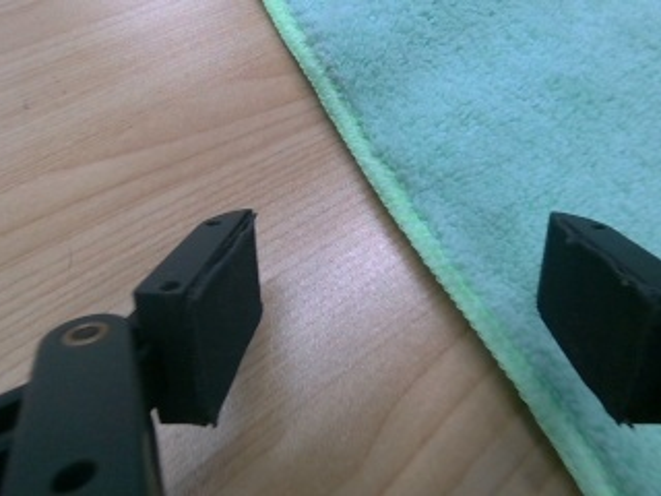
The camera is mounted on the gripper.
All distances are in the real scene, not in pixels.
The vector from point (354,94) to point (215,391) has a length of 3.9 in.
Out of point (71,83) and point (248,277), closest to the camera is point (248,277).
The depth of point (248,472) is 4.1 in.
